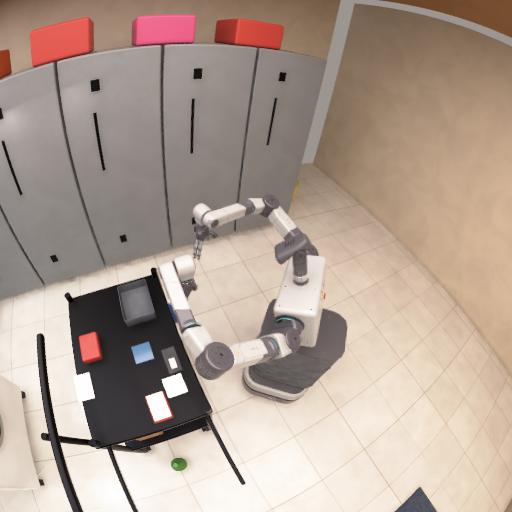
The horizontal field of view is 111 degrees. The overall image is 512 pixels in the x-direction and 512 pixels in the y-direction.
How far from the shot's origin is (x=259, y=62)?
1.611 meters

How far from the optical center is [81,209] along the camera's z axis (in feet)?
5.783

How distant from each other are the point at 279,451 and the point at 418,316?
2.044 m

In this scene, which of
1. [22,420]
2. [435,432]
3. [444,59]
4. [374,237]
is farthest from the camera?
[374,237]

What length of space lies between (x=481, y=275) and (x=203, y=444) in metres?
3.323

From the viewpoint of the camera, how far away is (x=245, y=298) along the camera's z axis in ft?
7.901

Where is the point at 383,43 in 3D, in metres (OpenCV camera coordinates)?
(1.705, -2.842, 2.429)

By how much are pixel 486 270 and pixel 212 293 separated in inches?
121.66

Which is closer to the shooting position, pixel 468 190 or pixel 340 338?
pixel 340 338

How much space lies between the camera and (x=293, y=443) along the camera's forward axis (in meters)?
1.567

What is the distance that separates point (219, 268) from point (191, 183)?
89.2cm

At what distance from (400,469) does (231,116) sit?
3150mm

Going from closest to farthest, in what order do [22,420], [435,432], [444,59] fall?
[22,420]
[435,432]
[444,59]

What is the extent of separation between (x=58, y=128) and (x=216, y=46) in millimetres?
1196

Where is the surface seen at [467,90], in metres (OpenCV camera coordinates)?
(2.303, -1.802, 1.809)

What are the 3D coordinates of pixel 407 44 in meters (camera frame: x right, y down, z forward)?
(1.892, -2.642, 2.156)

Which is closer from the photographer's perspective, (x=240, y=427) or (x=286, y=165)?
(x=240, y=427)

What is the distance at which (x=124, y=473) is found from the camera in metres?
1.216

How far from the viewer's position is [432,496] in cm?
117.9

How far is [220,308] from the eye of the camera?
229.7 cm

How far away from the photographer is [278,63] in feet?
5.492

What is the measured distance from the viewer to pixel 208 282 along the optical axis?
2472mm
